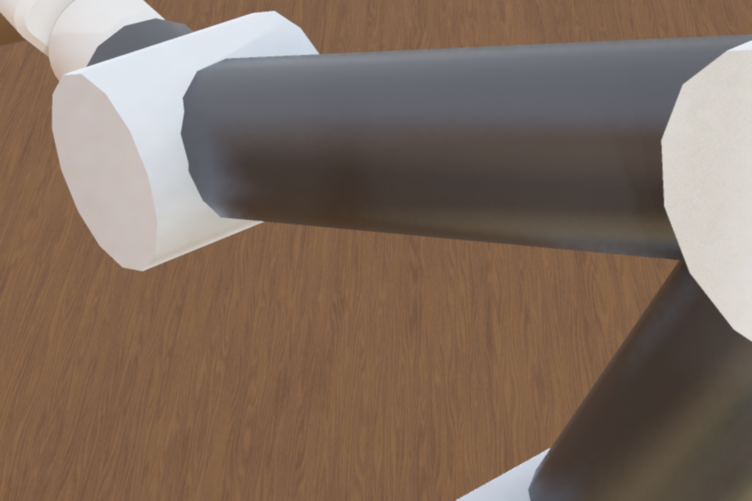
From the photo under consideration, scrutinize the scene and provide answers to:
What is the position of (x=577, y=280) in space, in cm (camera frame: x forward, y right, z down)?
(240.3, 30.9, 4.6)

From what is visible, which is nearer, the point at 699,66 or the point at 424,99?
the point at 699,66

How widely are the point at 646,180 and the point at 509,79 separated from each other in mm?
85

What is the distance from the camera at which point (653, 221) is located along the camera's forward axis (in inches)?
21.52

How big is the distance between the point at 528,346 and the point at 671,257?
5.631 ft

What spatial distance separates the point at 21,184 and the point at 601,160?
2.16 m

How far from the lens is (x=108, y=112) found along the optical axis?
0.76 m

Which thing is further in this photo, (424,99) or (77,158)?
(77,158)

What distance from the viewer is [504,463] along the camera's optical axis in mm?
2070

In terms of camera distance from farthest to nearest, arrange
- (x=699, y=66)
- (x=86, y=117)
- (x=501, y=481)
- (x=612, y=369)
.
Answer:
(x=86, y=117) > (x=501, y=481) > (x=612, y=369) > (x=699, y=66)

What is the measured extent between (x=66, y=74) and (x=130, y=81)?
41 mm

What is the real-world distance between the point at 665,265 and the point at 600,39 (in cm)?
74.8

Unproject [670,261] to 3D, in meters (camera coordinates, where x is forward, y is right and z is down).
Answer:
(2.446, 0.459, 0.018)

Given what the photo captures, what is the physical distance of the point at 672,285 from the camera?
57.7 centimetres

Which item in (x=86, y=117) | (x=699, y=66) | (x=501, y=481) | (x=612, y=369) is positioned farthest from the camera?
(x=86, y=117)

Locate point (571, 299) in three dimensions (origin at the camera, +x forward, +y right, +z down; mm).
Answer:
(2364, 294, 74)

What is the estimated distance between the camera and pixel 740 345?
54.2 cm

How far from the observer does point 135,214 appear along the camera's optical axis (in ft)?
2.55

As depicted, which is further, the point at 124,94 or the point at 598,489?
the point at 124,94

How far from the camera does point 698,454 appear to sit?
0.59m

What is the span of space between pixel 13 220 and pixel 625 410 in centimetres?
203.1

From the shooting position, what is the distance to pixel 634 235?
559 millimetres

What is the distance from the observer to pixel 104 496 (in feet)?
6.60
